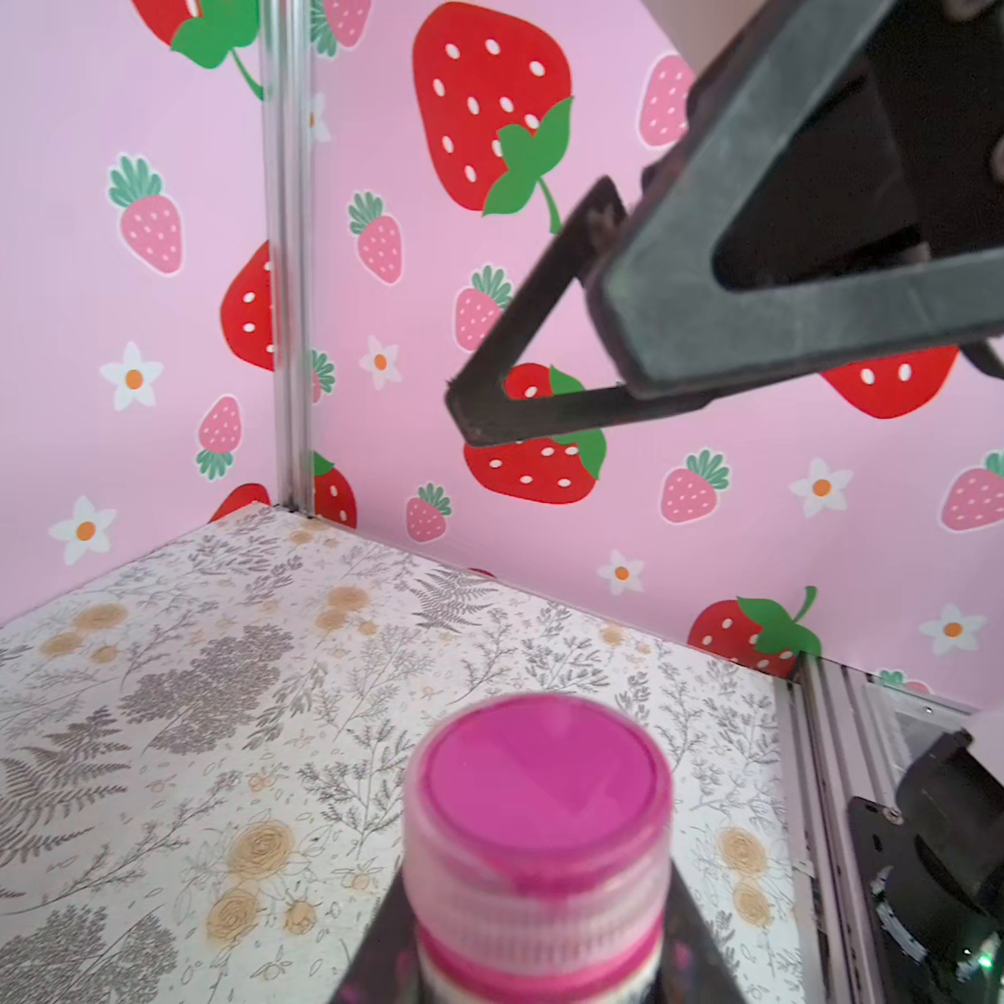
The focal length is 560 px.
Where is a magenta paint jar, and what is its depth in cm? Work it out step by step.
Pixel: (539, 779)
Opposite edges: (405, 849), (669, 849)
Apparent span = 669 − 405 = 264 px
True span ≈ 3.1 cm
Distance = focal length × true span ÷ apparent span = 560 × 3.1 ÷ 264 = 6.6 cm
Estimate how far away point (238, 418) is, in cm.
67.7
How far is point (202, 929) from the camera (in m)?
0.324
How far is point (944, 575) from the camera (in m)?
0.591
